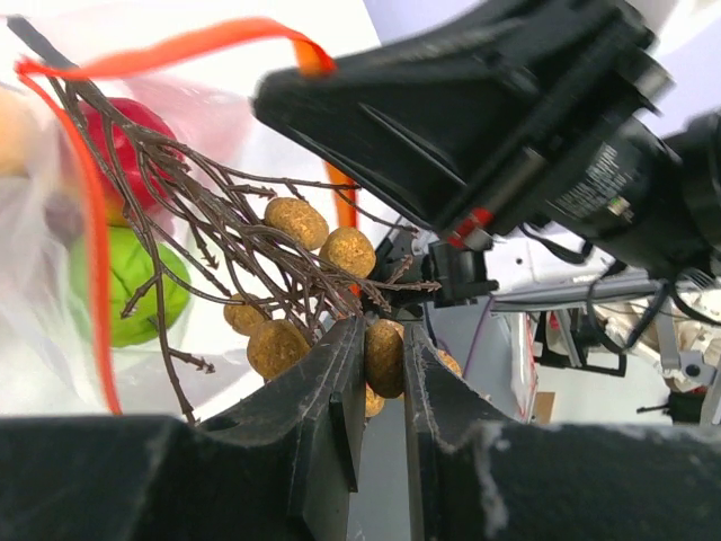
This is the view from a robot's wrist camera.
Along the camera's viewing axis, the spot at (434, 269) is 58.3 centimeters out.
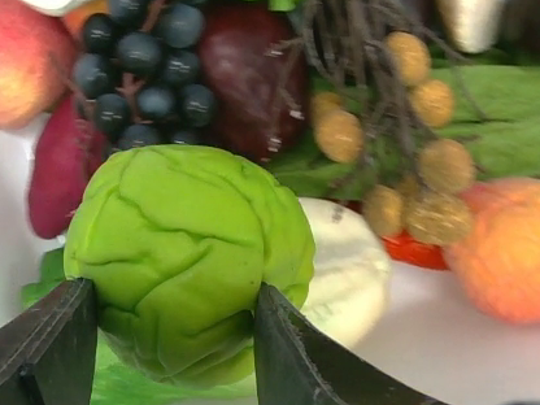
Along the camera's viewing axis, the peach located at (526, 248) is 24.5 centimeters out.
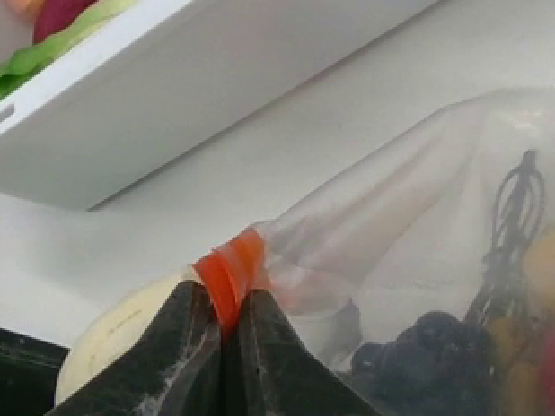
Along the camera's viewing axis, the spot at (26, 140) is 43.2 centimeters out.
